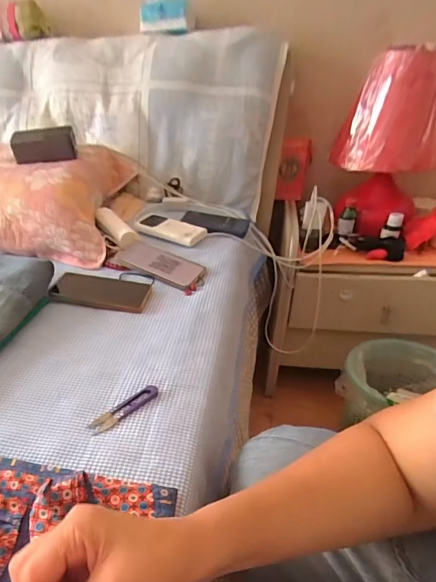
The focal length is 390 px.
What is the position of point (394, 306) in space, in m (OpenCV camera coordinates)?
(0.409, 0.072, 1.027)

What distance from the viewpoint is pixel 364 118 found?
103.5 cm

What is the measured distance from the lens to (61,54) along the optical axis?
107.2 centimetres

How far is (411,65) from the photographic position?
977mm

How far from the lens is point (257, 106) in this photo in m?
1.024

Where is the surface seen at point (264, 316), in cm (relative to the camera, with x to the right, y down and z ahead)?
(12.0, 10.1, 112.5)

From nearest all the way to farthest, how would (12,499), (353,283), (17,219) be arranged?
(12,499) → (17,219) → (353,283)

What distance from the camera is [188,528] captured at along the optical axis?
0.218m

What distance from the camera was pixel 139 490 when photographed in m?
0.335

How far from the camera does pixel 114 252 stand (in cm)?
80.5

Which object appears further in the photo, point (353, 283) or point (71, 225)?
point (353, 283)

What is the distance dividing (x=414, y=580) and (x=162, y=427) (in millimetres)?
291

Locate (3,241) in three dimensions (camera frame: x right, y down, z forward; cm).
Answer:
(-42.8, -7.9, 78.2)

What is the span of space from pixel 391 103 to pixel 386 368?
0.573 m

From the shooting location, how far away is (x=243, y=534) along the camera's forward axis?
233 mm

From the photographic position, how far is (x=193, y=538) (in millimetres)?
213

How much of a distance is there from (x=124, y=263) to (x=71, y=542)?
61.1 centimetres

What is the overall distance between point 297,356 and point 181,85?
0.698 meters

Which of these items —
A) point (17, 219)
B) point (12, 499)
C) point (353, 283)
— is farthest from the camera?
point (353, 283)

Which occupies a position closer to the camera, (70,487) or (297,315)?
(70,487)

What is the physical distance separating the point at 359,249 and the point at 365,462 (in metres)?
0.802

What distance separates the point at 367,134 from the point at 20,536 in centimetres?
102.8
